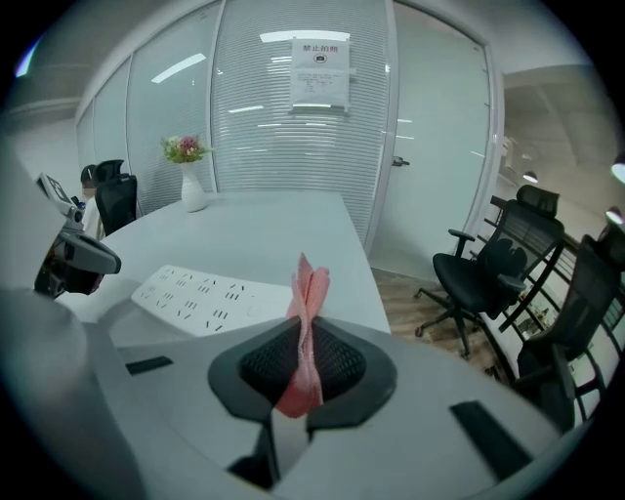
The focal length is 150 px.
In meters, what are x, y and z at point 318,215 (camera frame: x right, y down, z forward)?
(0.034, -0.100, 0.484)

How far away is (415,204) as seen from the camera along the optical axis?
1.068 meters

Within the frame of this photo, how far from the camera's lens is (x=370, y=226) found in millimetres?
1026

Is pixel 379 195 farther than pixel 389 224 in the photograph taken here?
No

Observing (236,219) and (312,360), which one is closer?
(312,360)

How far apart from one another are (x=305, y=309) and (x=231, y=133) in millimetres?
1132

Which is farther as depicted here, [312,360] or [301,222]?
[301,222]

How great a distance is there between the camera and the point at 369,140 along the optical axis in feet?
2.473

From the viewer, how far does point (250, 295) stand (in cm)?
16.1

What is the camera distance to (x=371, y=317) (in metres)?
0.166

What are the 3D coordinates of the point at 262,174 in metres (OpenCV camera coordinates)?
(-0.301, -0.459, 0.878)

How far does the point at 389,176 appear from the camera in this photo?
0.852m

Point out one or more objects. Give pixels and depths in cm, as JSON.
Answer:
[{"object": "strip", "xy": [200, 293], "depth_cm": 15.4}, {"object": "cloth", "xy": [311, 289], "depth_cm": 10.1}, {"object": "table", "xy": [264, 225], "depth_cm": 40.2}]

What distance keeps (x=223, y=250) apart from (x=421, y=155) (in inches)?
55.37

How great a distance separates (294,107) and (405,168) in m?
0.912

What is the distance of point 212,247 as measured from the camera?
29.6 centimetres

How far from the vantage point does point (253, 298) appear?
15.8 centimetres

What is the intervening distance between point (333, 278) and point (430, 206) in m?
1.355
